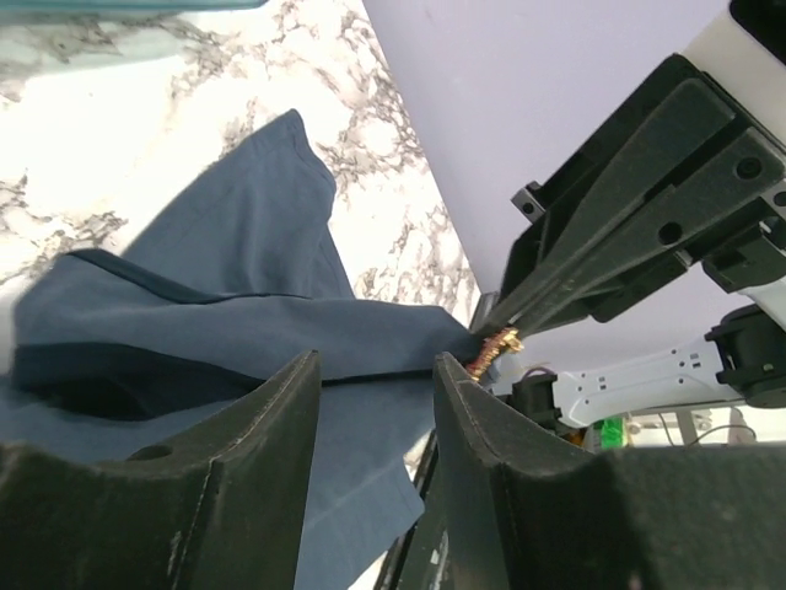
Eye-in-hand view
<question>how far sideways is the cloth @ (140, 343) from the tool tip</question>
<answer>left by 10.6 cm</answer>
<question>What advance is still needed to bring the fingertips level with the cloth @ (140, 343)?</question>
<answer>3.9 cm</answer>
